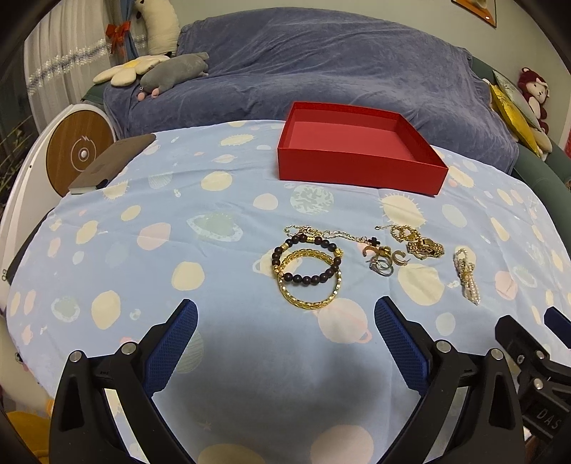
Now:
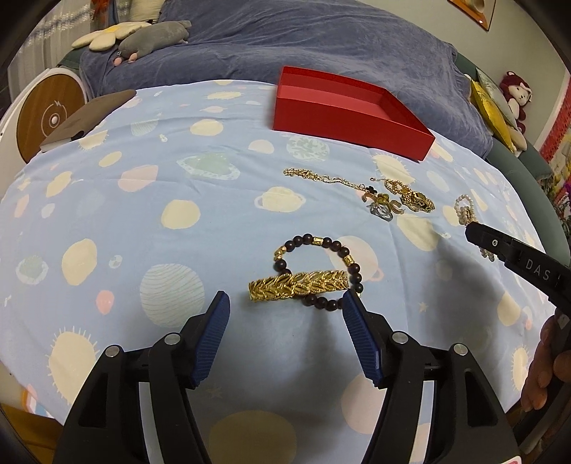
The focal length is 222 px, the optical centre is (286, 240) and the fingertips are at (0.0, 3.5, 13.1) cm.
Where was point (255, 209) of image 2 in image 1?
[253, 273]
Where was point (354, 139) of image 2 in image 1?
[362, 182]
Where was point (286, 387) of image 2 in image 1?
[268, 429]
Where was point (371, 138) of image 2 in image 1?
[380, 179]
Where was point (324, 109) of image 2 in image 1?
[328, 156]
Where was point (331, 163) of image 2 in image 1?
[334, 215]
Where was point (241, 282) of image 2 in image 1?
[234, 342]
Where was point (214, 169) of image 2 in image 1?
[219, 230]
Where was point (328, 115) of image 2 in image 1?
[333, 161]
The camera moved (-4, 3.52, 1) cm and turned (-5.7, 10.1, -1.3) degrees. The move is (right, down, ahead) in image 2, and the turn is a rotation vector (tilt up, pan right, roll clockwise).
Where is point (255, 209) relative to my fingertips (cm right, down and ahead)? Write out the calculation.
In image 1: (253, 273)
Lens distortion: small
Corrected for the turn = (253, 273) rotated by (5.7, -10.1, 1.3) degrees = (211, 250)
Disparity in x = 211 − 255 = -44 px
Pixels from centre = 211 − 286 = -75 px
Depth = (focal length × move right − pixels from centre × move ahead) ÷ disparity = (222 × (-4) − (-75) × 1) ÷ (-44) = (-888 − (-75)) ÷ (-44) = -813 ÷ (-44) = 18.5 cm
Right of the camera = (x − centre x) × depth ÷ focal length = (255 − 286) × 18.5 ÷ 222 = -2.6 cm
Down from the camera = (y − centre y) × depth ÷ focal length = (209 − 240) × 18.5 ÷ 222 = -2.6 cm
Offset = (right, down, depth) − fingertips = (-2.6, -2.6, 18.5) − (0.0, 3.5, 13.1) = (-2.6, -6.1, 5.4) cm
Is that point where the fingertips would close? no
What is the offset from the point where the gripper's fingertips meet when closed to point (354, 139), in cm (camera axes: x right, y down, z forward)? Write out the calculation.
In image 1: (362, 182)
Lens distortion: too large to triangulate
Depth ≈ 27.4 cm
Right of the camera ≈ 9.3 cm
Down from the camera ≈ -13.9 cm
Offset = (right, down, depth) − fingertips = (9.3, -13.9, 27.4) − (0.0, 3.5, 13.1) = (9.3, -17.4, 14.3) cm
Is that point where the fingertips would close? no
